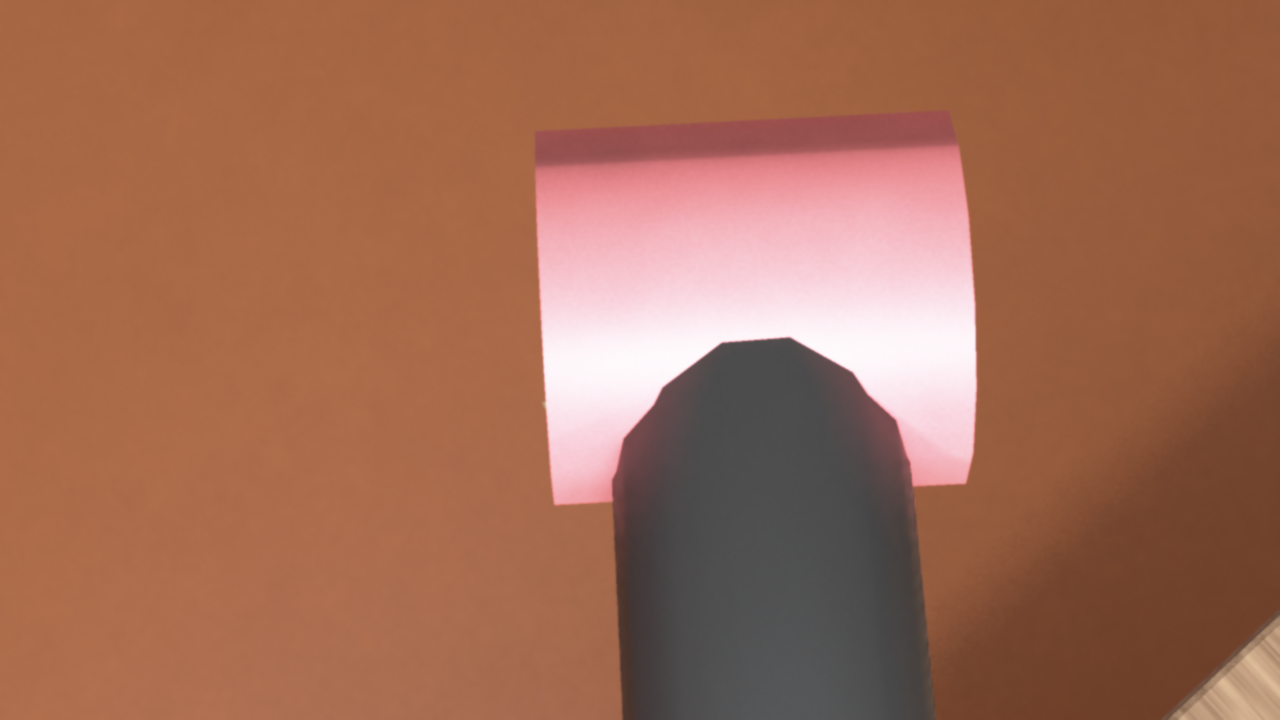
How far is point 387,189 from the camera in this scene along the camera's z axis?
191.0cm

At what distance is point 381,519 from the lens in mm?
1875

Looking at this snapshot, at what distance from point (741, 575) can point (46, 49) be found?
4.621 ft

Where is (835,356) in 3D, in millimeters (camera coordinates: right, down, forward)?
(37, -1, 613)

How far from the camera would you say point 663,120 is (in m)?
1.92

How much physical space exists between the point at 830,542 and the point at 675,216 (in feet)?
0.23

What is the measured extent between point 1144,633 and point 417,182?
0.50 m

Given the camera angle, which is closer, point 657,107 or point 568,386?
point 568,386

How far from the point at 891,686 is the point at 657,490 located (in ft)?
0.19

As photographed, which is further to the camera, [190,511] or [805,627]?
[190,511]

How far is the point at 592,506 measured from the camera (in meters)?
1.88

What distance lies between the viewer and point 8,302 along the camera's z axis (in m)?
1.90

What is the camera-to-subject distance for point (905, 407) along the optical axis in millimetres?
618

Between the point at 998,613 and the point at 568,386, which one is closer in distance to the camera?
the point at 568,386

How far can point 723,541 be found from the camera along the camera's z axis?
592mm

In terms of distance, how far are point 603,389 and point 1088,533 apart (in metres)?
1.29

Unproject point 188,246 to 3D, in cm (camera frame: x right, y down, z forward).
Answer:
(-26.7, -6.7, 190.4)

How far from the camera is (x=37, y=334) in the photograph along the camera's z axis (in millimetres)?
1895

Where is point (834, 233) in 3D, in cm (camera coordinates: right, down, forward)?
(3.7, -2.4, 61.3)

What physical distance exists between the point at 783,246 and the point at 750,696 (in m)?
0.09

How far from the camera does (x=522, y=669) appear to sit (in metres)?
1.86
